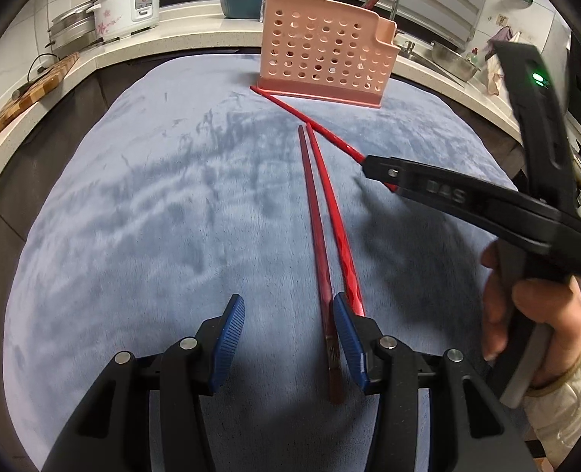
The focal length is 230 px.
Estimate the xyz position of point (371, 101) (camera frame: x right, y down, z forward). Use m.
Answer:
(0.118, -0.196, 0.286)

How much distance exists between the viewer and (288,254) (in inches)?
5.75

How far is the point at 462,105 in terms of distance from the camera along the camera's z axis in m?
0.505

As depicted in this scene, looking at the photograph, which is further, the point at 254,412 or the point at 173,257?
the point at 173,257

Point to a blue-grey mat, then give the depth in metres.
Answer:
[135, 237], 0.132 metres

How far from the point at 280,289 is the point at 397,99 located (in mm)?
396

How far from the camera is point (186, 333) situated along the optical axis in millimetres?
111

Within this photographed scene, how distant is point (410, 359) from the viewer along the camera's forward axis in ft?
0.211

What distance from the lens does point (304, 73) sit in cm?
24.9

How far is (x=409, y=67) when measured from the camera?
0.423 m

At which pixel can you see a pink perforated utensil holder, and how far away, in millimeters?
[325,58], 227 millimeters

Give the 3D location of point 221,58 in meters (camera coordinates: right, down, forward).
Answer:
(-0.137, -0.356, 0.356)

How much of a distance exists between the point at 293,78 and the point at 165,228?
9.59 inches

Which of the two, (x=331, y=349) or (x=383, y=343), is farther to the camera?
(x=331, y=349)

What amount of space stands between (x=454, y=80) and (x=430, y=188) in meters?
0.903

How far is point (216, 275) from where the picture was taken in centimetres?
13.1

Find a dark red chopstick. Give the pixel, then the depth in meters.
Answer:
[317,232], 0.156 meters

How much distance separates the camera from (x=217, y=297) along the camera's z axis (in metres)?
0.124

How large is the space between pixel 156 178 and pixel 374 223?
0.175 m

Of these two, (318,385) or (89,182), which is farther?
(89,182)
